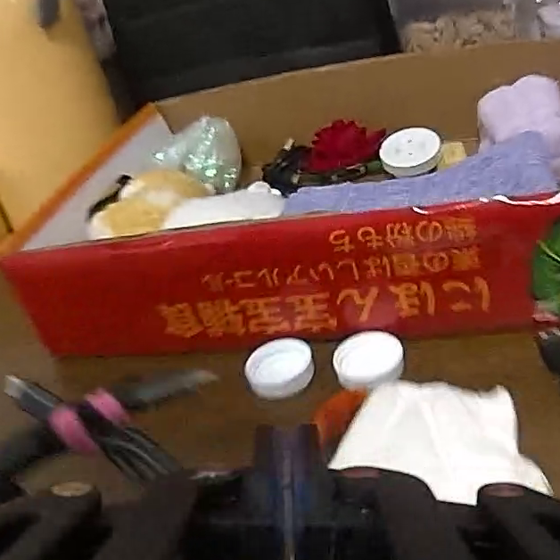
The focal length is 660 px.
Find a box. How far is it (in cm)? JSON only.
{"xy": [477, 266], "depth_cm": 25.9}
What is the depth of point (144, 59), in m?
0.602
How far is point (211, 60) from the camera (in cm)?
58.7
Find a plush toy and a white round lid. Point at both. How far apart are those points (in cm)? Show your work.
Plush toy: at (140, 206), depth ≈ 35.9 cm
White round lid: at (413, 150), depth ≈ 41.1 cm
Difference in the image plane ≈ 16.6 cm
Depth difference = 41.1 - 35.9 = 5.2 cm
Total distance = sqrt(difference in the image plane^2 + depth difference^2) = sqrt(16.6^2 + 5.2^2) = 17.4 cm
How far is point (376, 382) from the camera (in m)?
0.267
